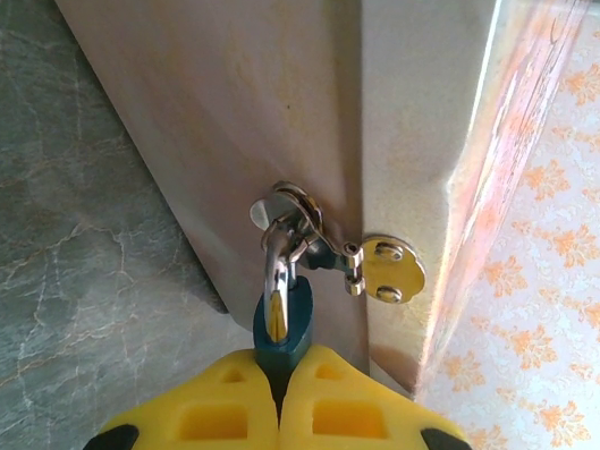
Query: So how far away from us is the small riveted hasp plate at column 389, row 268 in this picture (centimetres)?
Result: 8.1 centimetres
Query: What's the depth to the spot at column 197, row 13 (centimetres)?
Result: 6.5 centimetres
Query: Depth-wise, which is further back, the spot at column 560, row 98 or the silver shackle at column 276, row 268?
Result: The spot at column 560, row 98
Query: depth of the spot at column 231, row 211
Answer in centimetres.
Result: 11.0 centimetres
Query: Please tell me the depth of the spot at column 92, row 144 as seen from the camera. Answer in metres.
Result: 0.111 metres
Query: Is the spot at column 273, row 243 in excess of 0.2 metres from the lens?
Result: No
